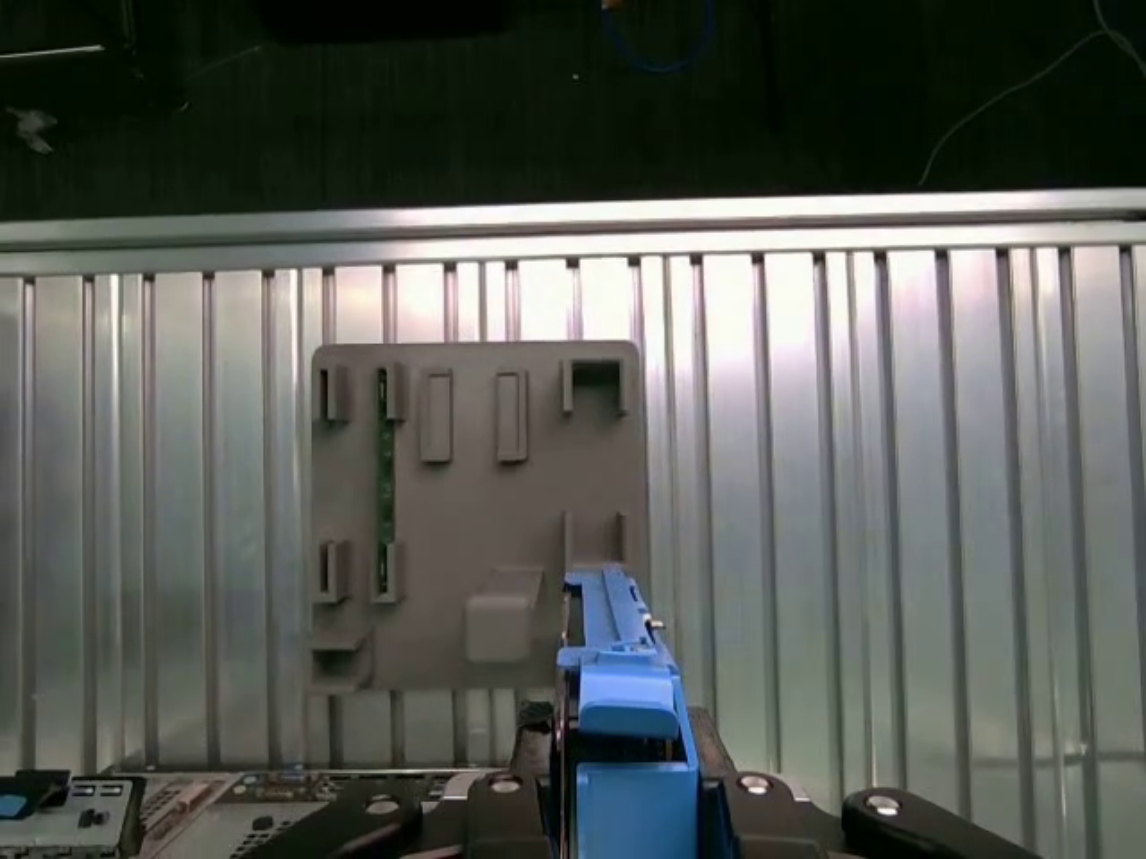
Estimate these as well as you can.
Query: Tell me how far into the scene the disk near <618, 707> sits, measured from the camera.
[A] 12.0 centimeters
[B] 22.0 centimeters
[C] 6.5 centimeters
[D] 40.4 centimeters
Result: [A]
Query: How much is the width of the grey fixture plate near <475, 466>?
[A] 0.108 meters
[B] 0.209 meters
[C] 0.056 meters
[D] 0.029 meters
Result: [B]
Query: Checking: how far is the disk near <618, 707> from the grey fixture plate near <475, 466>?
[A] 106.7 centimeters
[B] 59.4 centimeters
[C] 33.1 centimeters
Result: [C]
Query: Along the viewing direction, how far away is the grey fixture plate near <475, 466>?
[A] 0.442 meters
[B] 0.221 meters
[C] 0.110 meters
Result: [A]
